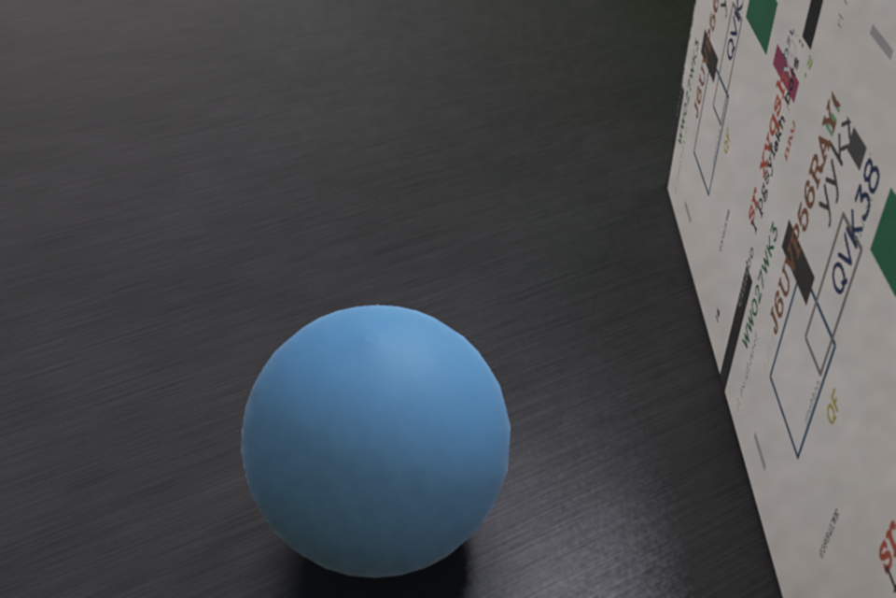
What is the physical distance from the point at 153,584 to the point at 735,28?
0.233 m

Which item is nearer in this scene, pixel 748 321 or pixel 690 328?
pixel 748 321

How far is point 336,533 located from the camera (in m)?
0.219

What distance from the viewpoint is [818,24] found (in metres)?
0.233

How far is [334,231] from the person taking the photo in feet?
1.238

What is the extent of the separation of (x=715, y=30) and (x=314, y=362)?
0.626ft

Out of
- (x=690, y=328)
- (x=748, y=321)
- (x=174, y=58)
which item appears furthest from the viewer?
(x=174, y=58)

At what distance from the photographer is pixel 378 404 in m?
0.216

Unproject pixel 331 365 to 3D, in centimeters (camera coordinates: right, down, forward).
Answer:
(-2.6, 1.5, 22.2)

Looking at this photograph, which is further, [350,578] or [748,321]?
[748,321]

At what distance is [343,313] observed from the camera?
0.239 meters

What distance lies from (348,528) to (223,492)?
0.233 feet

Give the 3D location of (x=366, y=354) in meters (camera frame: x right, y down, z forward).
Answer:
(-0.018, 0.013, 0.222)

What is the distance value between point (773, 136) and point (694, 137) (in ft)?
0.301

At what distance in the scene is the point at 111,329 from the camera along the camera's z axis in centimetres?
33.1

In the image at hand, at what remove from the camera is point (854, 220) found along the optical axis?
0.209m

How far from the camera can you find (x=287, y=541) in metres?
0.233

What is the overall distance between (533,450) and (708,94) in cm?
13.9

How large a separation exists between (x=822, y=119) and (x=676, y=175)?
0.157 meters

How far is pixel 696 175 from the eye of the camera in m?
0.352

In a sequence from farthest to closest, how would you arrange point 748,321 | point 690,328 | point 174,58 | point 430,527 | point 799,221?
point 174,58 → point 690,328 → point 748,321 → point 799,221 → point 430,527

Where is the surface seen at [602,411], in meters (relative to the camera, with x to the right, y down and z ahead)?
(0.047, 0.034, 0.302)

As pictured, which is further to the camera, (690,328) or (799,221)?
(690,328)
